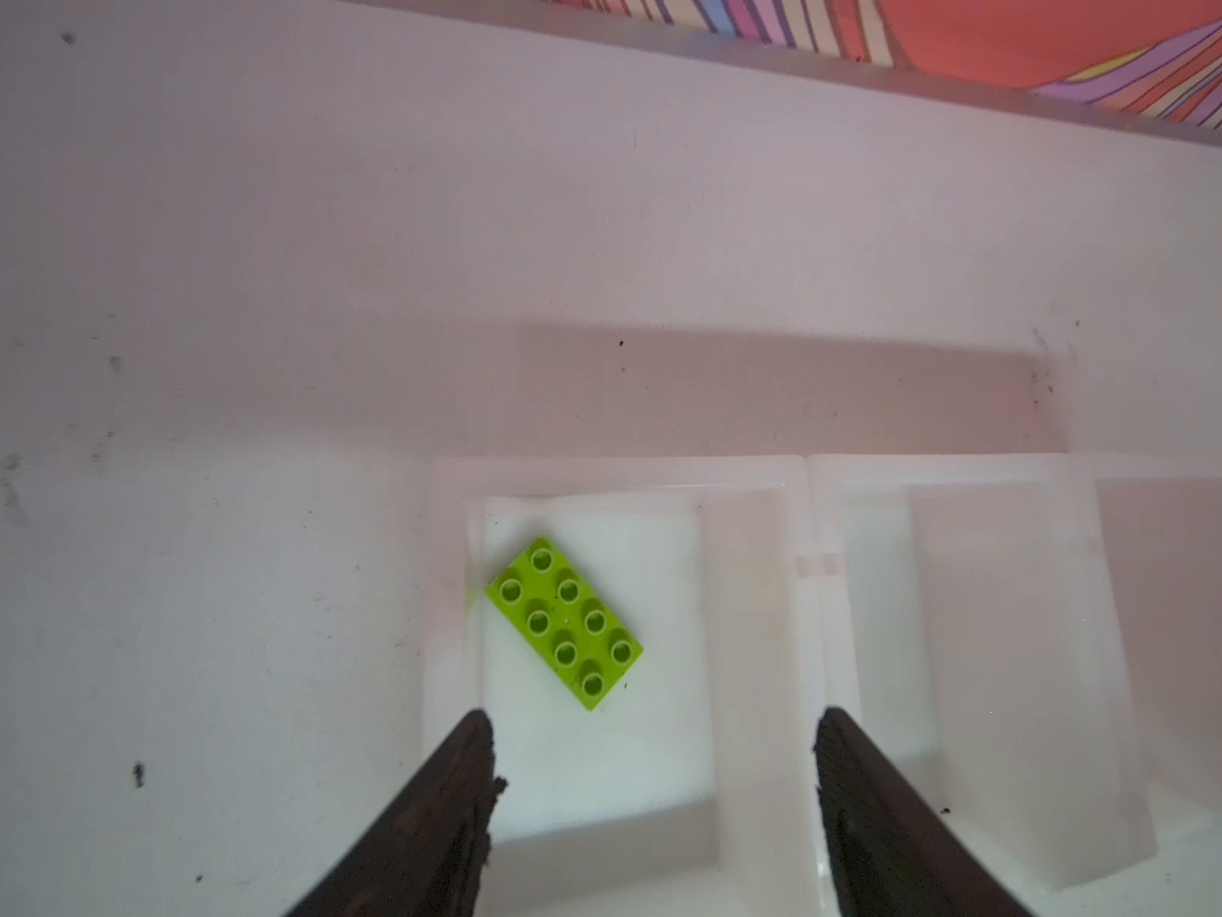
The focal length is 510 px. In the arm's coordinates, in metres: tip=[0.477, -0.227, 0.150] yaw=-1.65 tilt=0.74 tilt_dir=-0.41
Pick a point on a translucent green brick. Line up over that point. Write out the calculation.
Translucent green brick: at (541, 594)
Spot straight below the gripper: (566, 654)
Offset right in the image ≈ -0.011 m
Offset up in the image ≈ 0.021 m
Image right, in the arm's axes = (cos(yaw), sin(yaw)) = (cos(-1.65), sin(-1.65)) = (-0.079, -0.997)
Image up, in the arm's axes = (-sin(yaw), cos(yaw)) = (0.997, -0.079)
Move = offset right × image right + offset up × image up = -0.011 × (-0.079, -0.997) + 0.021 × (0.997, -0.079) = (0.022, 0.009) m
Goal = tip + move = (0.477, -0.227) + (0.022, 0.009) = (0.499, -0.218) m
Distance to move = √(0.022² + 0.009²) = 0.024 m
Lined up before moving (within 0.02 m)? 0.024 ≥ 0.02, so no
